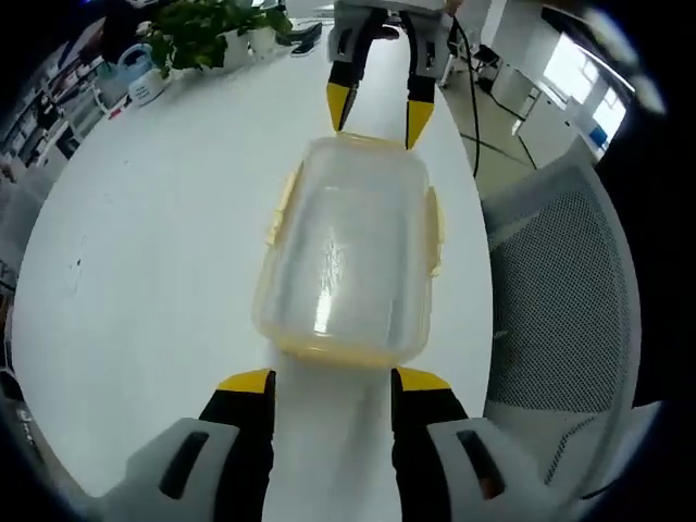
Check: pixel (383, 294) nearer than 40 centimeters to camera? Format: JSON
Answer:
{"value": true}
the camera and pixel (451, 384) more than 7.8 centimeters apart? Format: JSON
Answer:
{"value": true}
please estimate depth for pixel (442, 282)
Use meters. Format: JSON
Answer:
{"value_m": 0.219}
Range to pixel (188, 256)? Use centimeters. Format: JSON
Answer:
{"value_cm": 20.8}
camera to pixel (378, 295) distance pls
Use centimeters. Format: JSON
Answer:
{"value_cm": 21.0}
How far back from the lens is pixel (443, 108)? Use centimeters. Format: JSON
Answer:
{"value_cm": 36.4}
